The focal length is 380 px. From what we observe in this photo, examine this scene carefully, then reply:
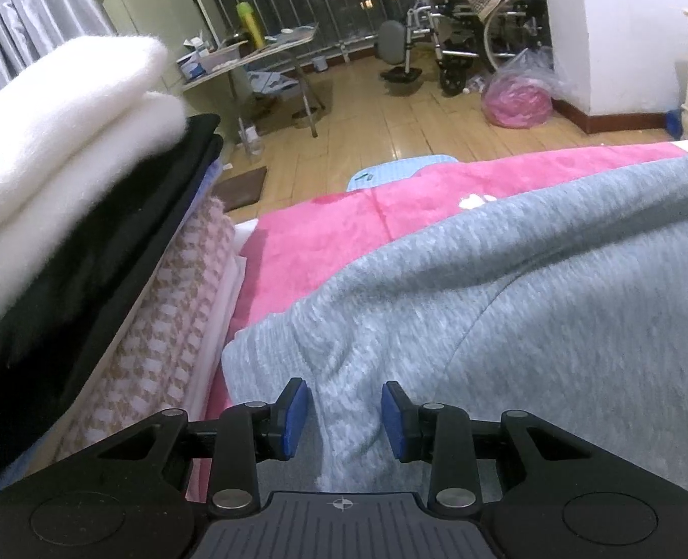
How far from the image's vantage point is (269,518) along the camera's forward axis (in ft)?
0.176

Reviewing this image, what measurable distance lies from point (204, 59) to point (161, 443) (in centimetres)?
158.3

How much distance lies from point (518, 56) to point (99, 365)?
1.660 meters

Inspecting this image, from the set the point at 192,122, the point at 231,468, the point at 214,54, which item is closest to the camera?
the point at 231,468

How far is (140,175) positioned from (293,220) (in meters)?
0.139

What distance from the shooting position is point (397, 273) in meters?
0.155

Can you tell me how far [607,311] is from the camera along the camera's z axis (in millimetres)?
124

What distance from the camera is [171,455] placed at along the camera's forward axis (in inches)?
2.80

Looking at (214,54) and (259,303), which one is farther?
(214,54)

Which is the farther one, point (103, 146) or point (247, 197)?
point (247, 197)

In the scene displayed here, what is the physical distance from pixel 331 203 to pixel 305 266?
2.86 inches

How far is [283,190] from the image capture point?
135.2 cm

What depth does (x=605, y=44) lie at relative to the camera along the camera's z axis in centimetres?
87.3

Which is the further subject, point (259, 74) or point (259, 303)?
point (259, 74)

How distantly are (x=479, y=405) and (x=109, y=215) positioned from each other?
169 mm

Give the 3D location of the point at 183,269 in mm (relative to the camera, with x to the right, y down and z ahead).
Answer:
(-85, -6, 192)

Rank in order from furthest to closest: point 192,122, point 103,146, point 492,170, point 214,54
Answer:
point 214,54
point 492,170
point 192,122
point 103,146

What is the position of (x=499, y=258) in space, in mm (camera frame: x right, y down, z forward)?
(61, -9, 143)

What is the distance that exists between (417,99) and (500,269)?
1711mm

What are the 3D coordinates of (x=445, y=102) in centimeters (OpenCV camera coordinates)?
(44.1, -78.8, 152.9)

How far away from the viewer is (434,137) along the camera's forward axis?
1.323 m

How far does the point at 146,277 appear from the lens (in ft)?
0.476

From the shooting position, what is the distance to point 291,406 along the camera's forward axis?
0.361 ft
